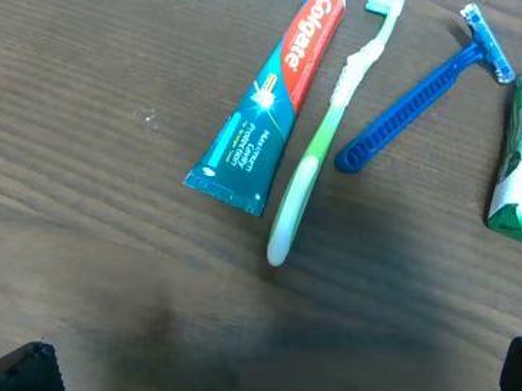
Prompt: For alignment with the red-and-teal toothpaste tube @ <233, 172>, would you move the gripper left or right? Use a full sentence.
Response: In the photo, the red-and-teal toothpaste tube @ <233, 172> is found to the left of the gripper.

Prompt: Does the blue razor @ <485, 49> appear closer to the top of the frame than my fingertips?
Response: Yes.

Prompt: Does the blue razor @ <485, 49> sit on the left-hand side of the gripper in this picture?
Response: no

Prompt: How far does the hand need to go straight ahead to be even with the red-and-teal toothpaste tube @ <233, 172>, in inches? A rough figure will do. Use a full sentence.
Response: Along where the gripper points, the separation between its tips and the red-and-teal toothpaste tube @ <233, 172> is 4 in.

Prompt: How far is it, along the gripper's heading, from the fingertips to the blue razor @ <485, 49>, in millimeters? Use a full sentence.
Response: The forward offset of the blue razor @ <485, 49> from the gripper's fingertips along the gripper's axis is 176 mm.

